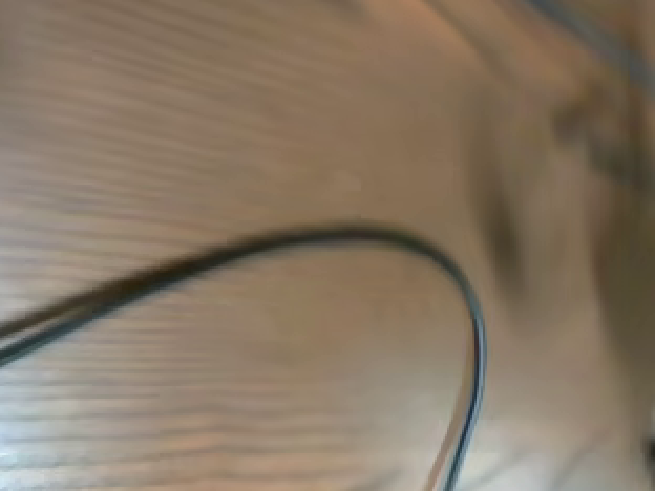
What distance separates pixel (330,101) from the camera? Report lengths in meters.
0.227 meters.
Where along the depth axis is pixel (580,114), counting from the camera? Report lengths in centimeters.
31.1 centimeters.
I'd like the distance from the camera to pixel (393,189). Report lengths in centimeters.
25.5 centimeters.
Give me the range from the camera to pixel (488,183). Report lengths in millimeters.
286 millimeters.
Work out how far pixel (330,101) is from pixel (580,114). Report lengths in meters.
0.142 meters.
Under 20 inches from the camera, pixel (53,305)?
Yes.
